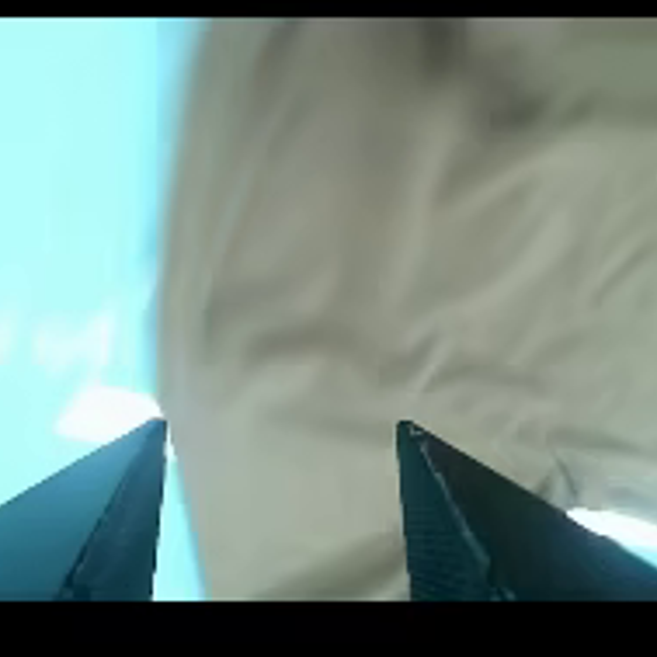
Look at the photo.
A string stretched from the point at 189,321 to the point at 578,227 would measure 14.6 cm.
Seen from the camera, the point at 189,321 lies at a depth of 25.4 cm.
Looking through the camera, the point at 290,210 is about 24.7 cm away.
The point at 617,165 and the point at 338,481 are 15.4 cm apart.
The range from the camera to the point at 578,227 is 30.4 cm.
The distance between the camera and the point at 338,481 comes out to 32.4 cm.
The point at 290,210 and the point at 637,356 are 19.1 cm apart.
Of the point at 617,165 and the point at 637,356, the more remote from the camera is the point at 637,356.
